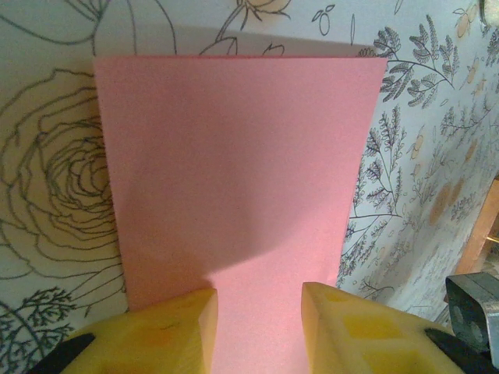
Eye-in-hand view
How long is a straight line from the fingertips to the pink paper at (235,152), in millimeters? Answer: ~47 millimeters
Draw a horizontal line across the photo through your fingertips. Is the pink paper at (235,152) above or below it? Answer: above
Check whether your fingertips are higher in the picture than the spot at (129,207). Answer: no
